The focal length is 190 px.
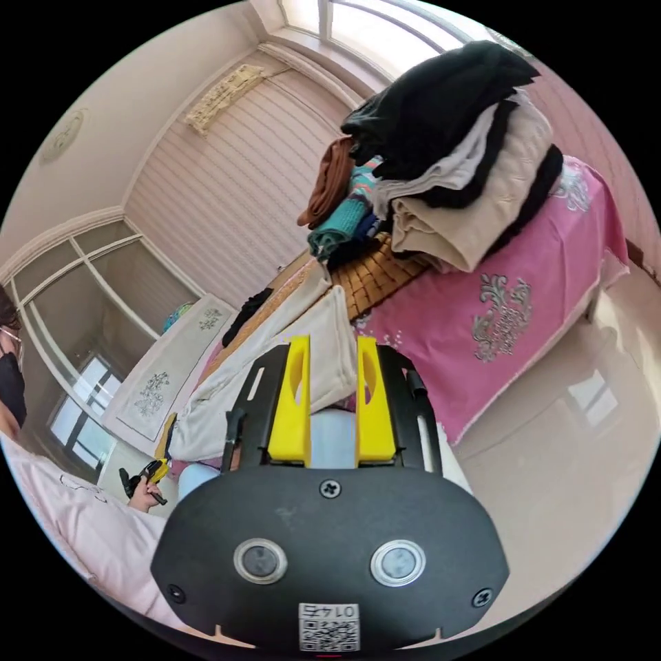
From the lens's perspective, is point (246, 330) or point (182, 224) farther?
point (182, 224)

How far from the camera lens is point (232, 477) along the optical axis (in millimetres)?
44

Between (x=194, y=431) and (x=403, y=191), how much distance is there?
31.35 inches

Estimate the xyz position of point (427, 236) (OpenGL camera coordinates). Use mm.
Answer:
(107, 113, -183)

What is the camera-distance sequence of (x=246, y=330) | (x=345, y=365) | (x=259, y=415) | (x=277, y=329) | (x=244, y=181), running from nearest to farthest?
(x=259, y=415) < (x=345, y=365) < (x=277, y=329) < (x=246, y=330) < (x=244, y=181)

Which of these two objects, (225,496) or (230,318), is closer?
(225,496)

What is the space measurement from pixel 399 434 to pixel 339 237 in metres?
0.43

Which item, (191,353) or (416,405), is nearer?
(416,405)

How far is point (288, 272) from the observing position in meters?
1.43

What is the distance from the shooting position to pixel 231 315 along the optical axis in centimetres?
205.9

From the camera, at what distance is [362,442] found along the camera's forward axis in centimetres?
6.1

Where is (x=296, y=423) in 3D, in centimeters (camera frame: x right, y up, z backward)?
(-1.3, -3.2, -6.8)

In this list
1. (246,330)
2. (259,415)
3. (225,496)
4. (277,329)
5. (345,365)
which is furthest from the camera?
(246,330)

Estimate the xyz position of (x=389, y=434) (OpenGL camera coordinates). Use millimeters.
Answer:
(21, -35, -63)

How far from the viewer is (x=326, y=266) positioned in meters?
0.57

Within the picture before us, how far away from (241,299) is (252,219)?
0.91m

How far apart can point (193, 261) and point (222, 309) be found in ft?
2.18

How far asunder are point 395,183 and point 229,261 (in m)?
2.14

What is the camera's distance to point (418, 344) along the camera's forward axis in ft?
0.69

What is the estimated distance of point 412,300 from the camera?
228 mm

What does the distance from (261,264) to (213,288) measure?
696 millimetres

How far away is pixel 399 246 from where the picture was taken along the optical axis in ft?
0.73

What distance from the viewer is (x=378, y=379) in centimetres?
8.5
